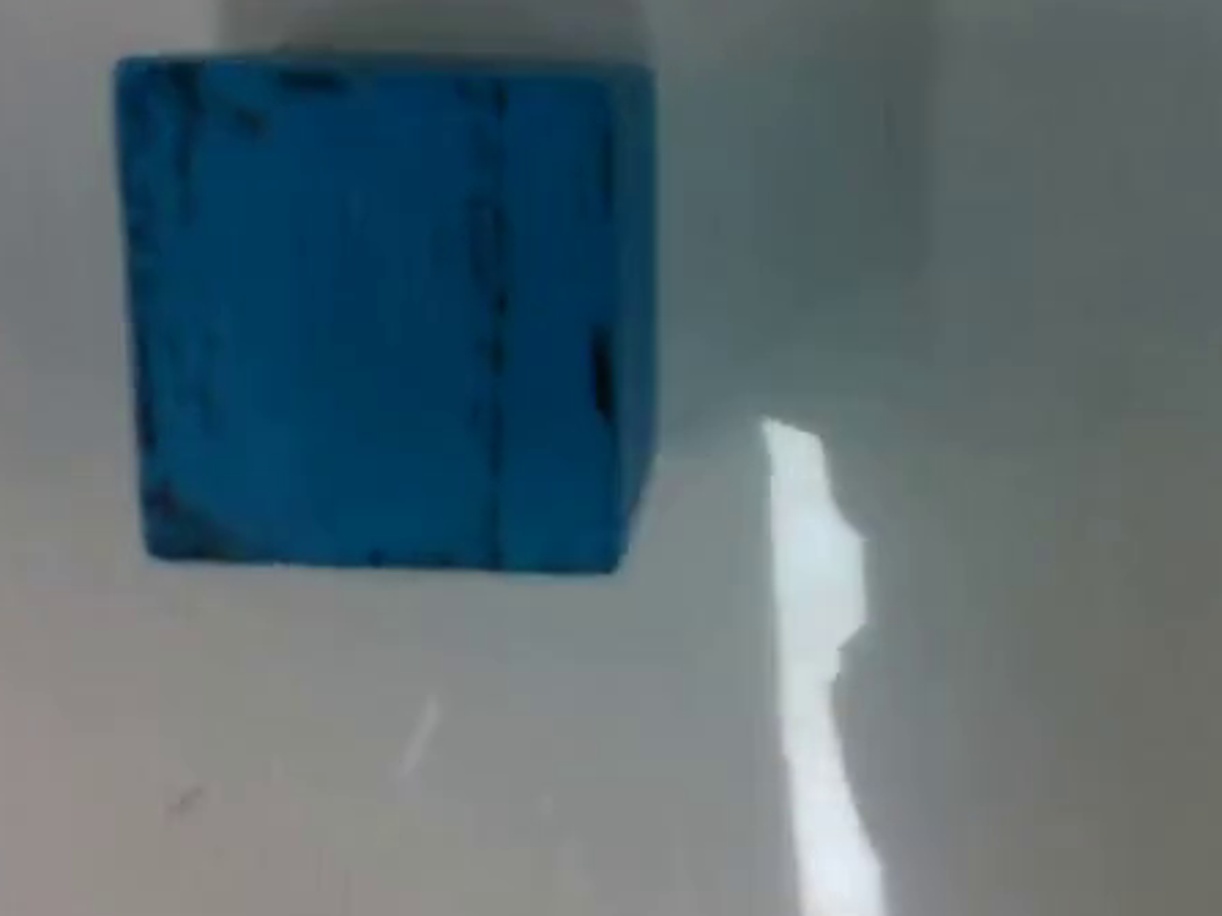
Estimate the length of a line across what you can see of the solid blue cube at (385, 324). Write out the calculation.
Actual size ≈ 5.2 cm
Edges: (385, 58), (385, 564)
Apparent size = 564 - 58 = 506 px
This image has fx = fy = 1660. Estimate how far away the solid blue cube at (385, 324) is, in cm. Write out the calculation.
Depth = focal length * actual size / apparent size = 1660 * 5.2 / 506 = 17.1 cm
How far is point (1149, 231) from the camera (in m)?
0.21
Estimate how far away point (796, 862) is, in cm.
23.2
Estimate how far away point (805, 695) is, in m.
0.23
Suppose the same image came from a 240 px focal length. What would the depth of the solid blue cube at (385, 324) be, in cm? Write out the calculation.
Depth = focal length * actual size / apparent size = 240 * 5.2 / 506 = 2.5 cm
